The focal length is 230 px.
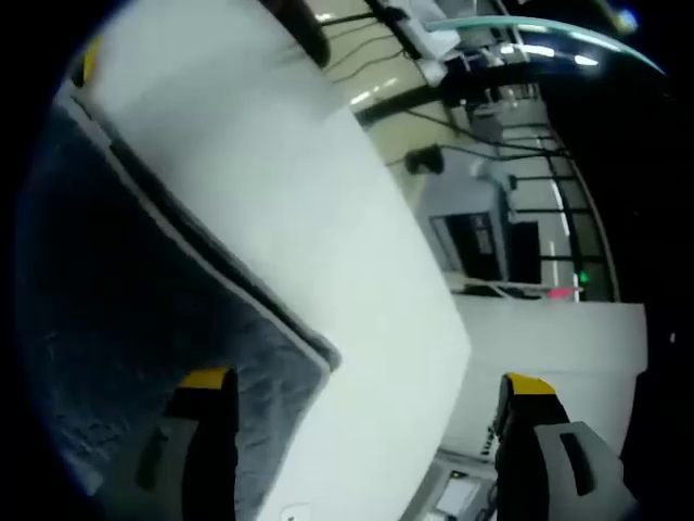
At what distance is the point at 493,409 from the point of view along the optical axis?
5.461ft

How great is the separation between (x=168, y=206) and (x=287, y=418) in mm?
188

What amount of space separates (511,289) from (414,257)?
219.7cm

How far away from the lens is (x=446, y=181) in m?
1.849

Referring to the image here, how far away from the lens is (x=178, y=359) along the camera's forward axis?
99 mm

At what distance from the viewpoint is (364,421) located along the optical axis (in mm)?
268

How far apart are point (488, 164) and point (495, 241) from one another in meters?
0.692

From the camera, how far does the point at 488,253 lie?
1.898 m

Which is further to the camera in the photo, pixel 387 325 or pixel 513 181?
pixel 513 181

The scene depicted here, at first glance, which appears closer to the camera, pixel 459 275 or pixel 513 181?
pixel 513 181

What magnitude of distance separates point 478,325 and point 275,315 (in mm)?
2423

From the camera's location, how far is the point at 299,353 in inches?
6.81

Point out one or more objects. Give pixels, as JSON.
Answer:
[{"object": "towel", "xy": [119, 316]}]

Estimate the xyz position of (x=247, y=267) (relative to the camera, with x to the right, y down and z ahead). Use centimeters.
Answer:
(-7.7, -0.2, 14.4)

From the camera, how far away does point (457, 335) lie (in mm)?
567

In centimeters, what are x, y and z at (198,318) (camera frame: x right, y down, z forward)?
(-10.0, 2.9, 11.4)

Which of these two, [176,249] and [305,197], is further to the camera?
[305,197]

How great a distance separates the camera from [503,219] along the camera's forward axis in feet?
5.600
